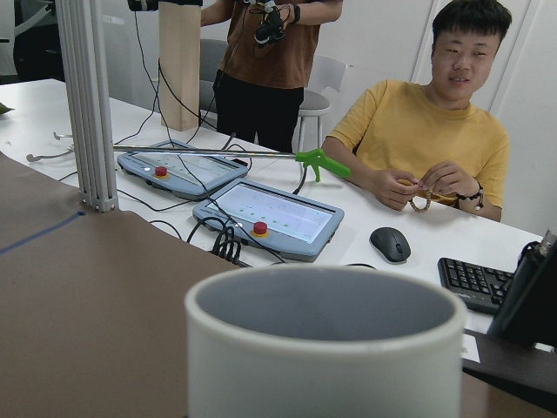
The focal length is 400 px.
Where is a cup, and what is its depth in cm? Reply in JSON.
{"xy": [346, 337], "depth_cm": 15.8}
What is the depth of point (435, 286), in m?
0.139
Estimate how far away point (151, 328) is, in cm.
49.3
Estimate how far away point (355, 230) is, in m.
0.955
